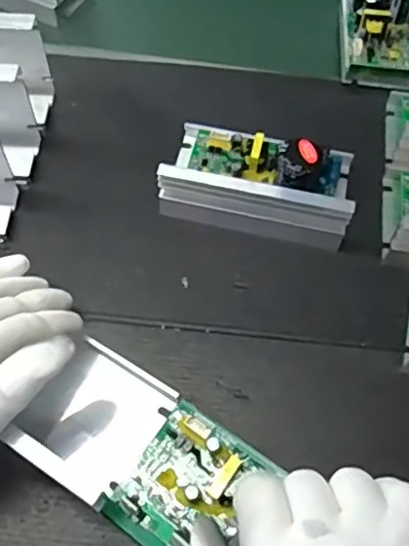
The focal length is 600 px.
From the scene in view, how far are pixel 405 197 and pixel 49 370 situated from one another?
0.279m

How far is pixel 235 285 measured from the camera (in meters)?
0.407

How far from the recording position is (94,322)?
382 millimetres

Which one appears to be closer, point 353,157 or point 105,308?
point 105,308

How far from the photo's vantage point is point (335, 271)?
41.2cm

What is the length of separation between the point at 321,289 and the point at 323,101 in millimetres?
170

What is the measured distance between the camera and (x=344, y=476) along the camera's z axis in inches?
10.39

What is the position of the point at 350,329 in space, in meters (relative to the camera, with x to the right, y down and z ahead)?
(0.095, 0.036, 0.392)

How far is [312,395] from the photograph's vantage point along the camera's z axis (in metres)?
0.373

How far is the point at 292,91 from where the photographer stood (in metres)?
0.486

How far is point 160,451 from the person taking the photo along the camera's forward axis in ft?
1.104

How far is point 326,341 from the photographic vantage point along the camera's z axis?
38.8cm

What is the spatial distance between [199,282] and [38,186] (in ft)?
0.465

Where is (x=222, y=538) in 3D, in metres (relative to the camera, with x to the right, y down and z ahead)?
(0.008, 0.118, 0.273)

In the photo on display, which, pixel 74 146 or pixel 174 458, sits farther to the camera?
pixel 74 146

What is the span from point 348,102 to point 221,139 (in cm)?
11.9

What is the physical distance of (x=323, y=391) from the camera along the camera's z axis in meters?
0.374

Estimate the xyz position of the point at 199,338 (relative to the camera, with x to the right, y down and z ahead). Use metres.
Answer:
(-0.004, 0.042, 0.388)

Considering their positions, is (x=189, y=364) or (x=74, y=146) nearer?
(x=189, y=364)

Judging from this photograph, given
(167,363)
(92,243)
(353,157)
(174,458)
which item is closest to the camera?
(174,458)

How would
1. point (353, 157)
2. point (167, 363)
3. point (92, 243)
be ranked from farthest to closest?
point (353, 157) → point (92, 243) → point (167, 363)

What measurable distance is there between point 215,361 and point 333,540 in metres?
0.162

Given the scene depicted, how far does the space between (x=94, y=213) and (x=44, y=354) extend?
0.534 ft
